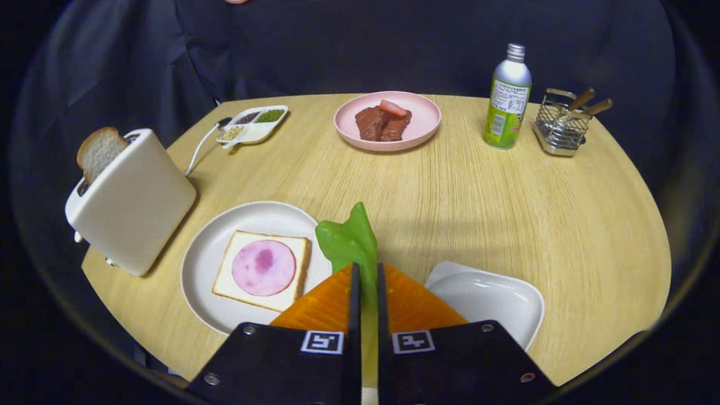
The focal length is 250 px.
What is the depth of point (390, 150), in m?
0.406
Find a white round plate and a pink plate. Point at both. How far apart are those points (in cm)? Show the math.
White round plate: at (267, 216), depth ≈ 29.9 cm
Pink plate: at (414, 99), depth ≈ 50.4 cm
Difference in the image plane ≈ 33.1 cm
Depth difference = 50.4 - 29.9 = 20.5 cm
Distance = √(difference in the image plane² + depth difference²) = √(33.1² + 20.5²) = 38.9 cm
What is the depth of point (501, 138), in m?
0.354
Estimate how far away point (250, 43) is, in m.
0.691
